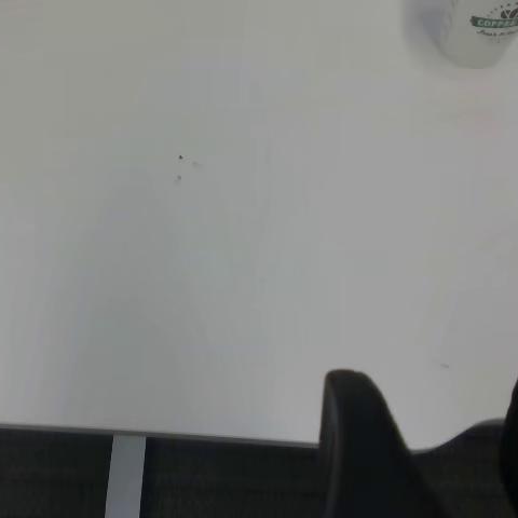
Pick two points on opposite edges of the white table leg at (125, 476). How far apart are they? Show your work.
Physical span ≈ 5.7 cm
Edges: (109, 475), (141, 478)
Span in pixels = √((141 - 109)² + (478 - 475)²) = 32 px
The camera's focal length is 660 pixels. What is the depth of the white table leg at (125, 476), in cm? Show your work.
Depth = focal length · physical span / span in pixels = 660 · 5.7 / 32 = 117.6 cm
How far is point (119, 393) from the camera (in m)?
0.47
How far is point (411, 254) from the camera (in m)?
0.52
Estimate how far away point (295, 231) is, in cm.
52.8
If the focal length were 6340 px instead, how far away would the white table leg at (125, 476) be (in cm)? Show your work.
Depth = focal length · physical span / span in pixels = 6340 · 5.7 / 32 = 1129.3 cm
